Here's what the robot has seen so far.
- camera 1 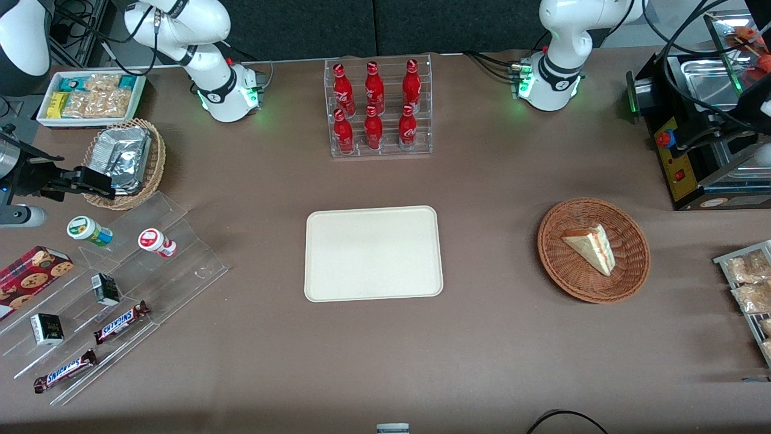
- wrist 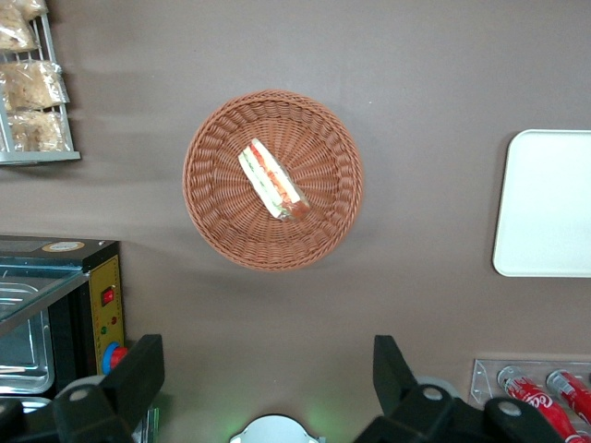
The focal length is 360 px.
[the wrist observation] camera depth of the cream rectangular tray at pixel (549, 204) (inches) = 25
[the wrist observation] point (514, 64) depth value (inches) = 23
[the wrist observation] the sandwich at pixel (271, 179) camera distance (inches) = 21
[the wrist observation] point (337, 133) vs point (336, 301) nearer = point (337, 133)
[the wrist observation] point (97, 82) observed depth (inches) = 24
